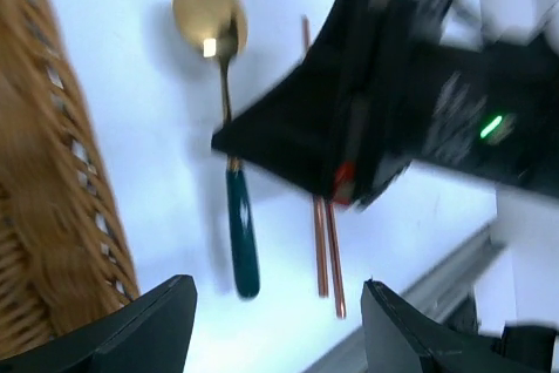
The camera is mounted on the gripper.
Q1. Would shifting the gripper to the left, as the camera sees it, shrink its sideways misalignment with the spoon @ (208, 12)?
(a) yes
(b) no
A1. (a)

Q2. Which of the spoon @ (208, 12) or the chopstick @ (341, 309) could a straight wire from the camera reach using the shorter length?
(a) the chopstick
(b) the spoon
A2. (b)

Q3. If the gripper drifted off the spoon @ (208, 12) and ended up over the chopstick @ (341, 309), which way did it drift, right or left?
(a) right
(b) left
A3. (a)

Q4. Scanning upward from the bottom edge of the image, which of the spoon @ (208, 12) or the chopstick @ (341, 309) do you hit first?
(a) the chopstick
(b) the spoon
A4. (a)

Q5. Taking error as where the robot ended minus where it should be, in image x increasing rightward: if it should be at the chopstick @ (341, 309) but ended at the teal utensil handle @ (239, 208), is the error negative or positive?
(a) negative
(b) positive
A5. (a)

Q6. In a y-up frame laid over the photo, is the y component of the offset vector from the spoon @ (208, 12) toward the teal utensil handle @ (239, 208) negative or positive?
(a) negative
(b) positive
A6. (a)

